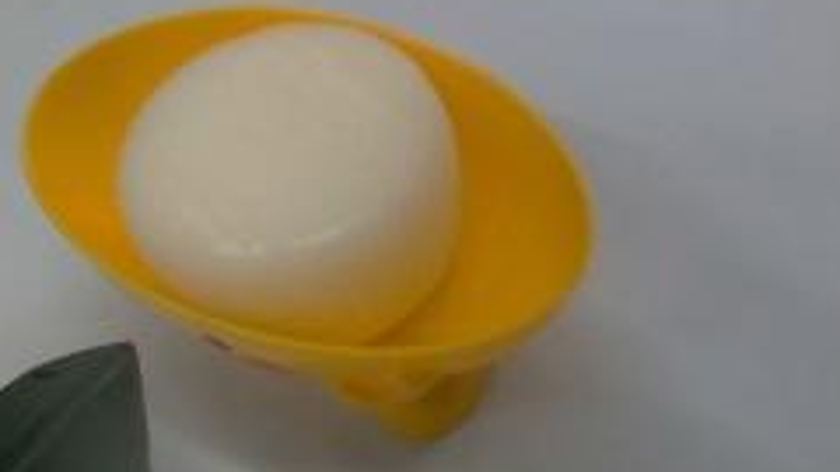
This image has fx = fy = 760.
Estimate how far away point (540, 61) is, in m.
0.229
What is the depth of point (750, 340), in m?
0.179
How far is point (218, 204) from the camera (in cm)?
13.5
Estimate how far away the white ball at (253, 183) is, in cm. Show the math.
Real size ≈ 6.4 cm
Endpoints: (120, 183), (456, 183)
Size in pixels = 456 − 120 = 336 px
Depth = focal length × real size / size in pixels = 760 × 6.4 / 336 = 14.5 cm
